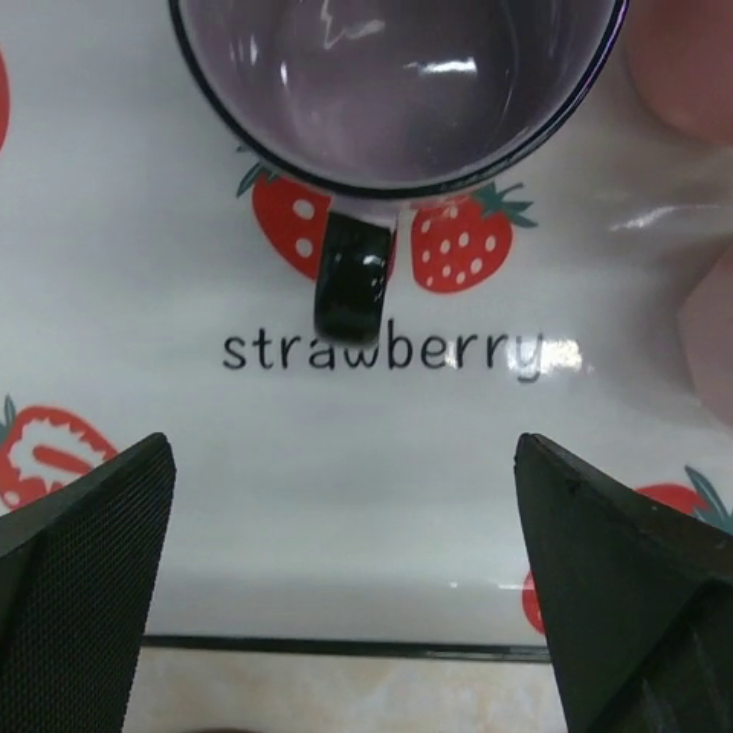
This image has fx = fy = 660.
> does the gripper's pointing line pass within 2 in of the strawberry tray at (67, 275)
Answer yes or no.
No.
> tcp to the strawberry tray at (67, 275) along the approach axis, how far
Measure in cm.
8.9 cm.
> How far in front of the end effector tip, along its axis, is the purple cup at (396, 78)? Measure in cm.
11.7 cm.
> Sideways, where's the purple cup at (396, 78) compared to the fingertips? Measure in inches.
Right 0.6 in.
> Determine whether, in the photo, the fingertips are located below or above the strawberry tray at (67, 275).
Below.
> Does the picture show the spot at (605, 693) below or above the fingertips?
Below.
